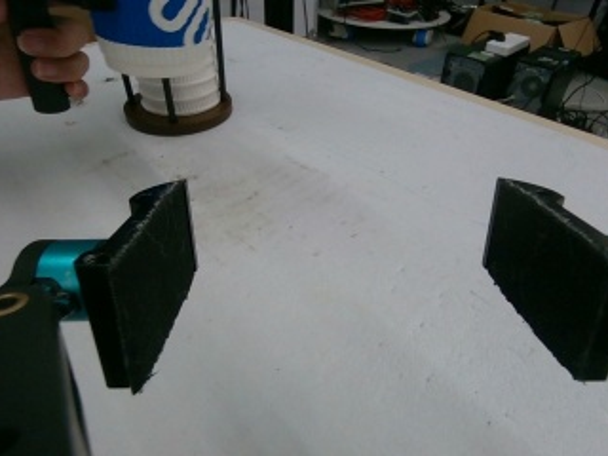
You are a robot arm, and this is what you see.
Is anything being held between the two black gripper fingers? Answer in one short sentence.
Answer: No, there is nothing held between the gripper fingers.
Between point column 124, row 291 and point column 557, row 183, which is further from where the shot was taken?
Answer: point column 557, row 183
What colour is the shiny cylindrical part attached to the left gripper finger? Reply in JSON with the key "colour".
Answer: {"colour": "teal"}
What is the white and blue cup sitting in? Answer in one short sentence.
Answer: The cup is sitting in a holder with a round brown base and dark upright rods.
